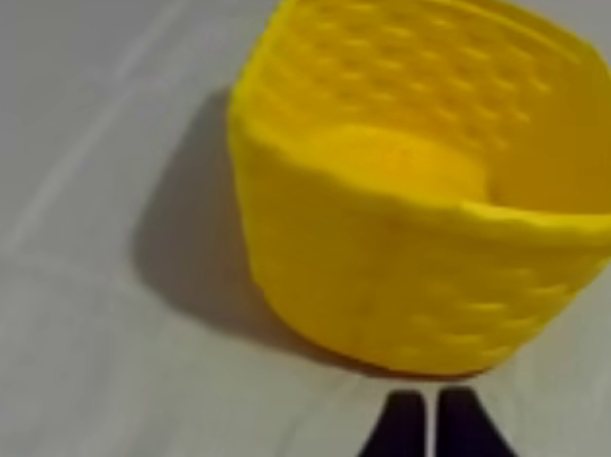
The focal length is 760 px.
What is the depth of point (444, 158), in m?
0.494
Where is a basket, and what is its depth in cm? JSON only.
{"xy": [518, 172], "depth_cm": 47.2}
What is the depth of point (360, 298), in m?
0.324
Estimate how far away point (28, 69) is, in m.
0.490
